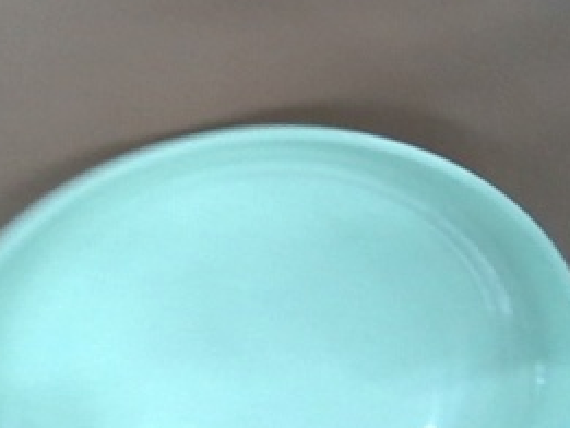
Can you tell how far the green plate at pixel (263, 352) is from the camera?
About 25.4 centimetres.
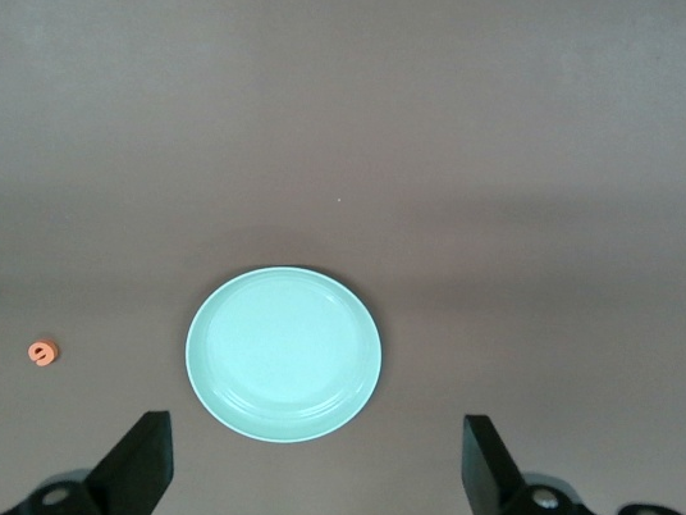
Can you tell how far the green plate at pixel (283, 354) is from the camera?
About 52.7 centimetres.
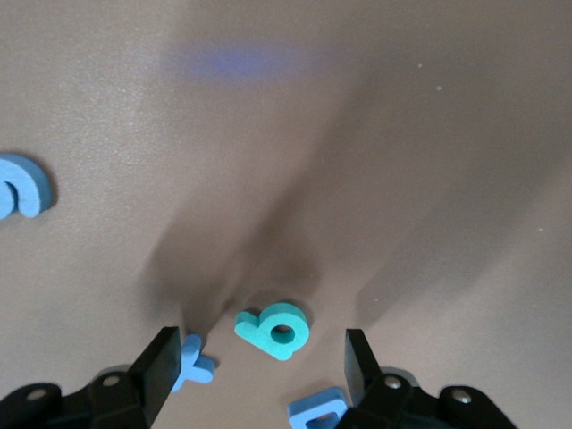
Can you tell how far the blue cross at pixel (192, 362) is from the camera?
About 16.0 centimetres.
